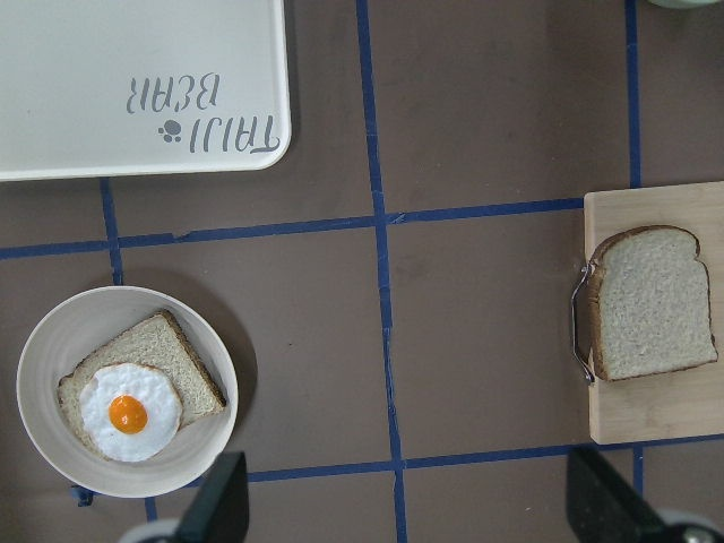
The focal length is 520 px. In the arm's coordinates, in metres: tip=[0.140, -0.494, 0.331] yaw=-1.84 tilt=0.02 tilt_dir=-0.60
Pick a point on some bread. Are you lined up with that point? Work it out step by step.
Bread: pixel (649, 282)
Spot straight below the gripper: (375, 309)
Offset right in the picture ~ 0.244 m
Offset up in the picture ~ 0.023 m
Picture right, in the arm's axes = (cos(yaw), sin(yaw)) = (cos(-1.84), sin(-1.84)) = (-0.266, -0.964)
Picture up, in the arm's axes = (-sin(yaw), cos(yaw)) = (0.964, -0.266)
Move = offset right * picture right + offset up * picture up = 0.244 * (-0.266, -0.964) + 0.023 * (0.964, -0.266) = (-0.043, -0.241) m
Target = tip + move = (0.140, -0.494) + (-0.043, -0.241) = (0.097, -0.735) m
Distance to move = sqrt((-0.043)**2 + (-0.241)**2) = 0.245 m
Lined up (within 0.02 m)? 0.245 >= 0.02, so no
